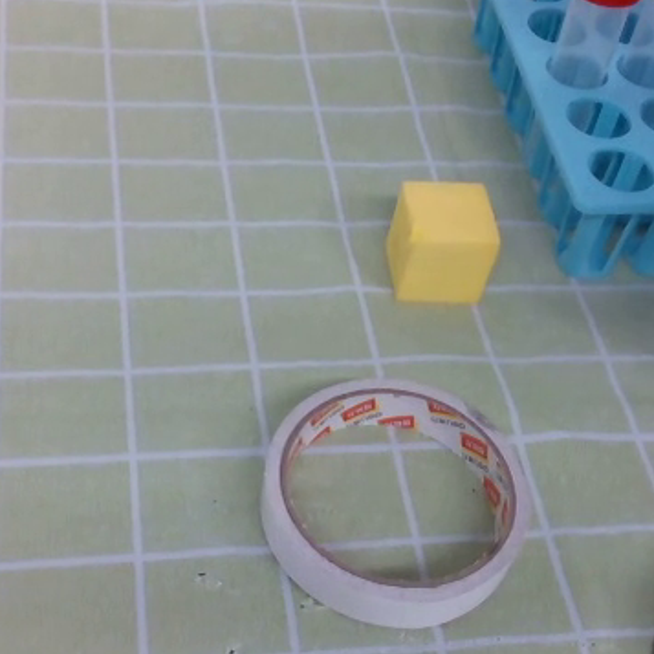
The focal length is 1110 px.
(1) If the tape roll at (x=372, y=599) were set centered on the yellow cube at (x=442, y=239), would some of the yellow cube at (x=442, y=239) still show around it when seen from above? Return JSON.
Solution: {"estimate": "no"}
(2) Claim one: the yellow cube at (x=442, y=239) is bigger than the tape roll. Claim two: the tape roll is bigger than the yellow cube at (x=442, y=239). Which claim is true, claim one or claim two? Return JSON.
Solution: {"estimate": "claim two"}
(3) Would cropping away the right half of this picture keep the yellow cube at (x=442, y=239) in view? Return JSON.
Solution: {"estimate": "no"}
